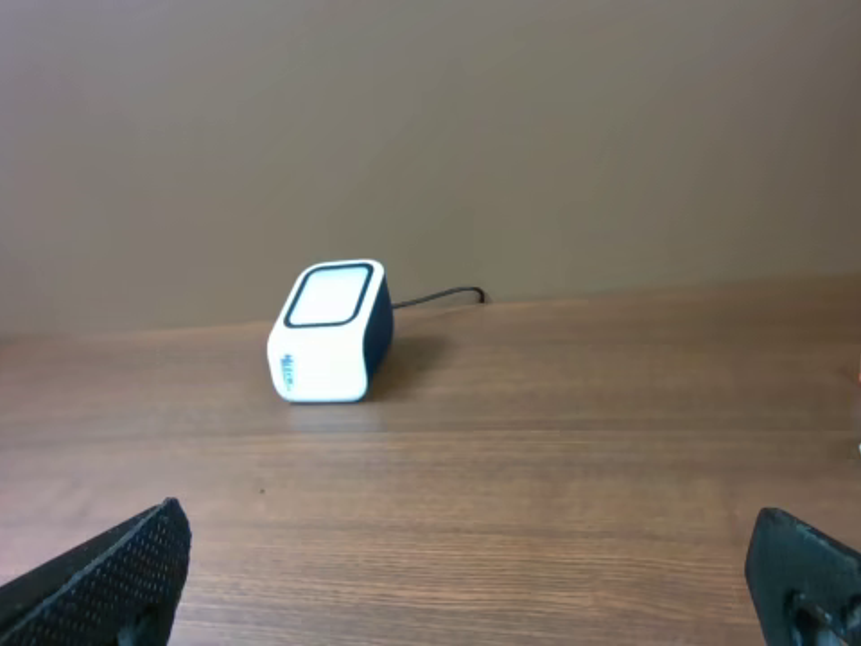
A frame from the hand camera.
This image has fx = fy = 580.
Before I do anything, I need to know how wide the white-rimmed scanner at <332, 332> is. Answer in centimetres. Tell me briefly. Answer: Best guess: 10.4 cm.
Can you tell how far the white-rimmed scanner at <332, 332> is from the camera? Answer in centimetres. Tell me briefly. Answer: It's 48.4 cm away.
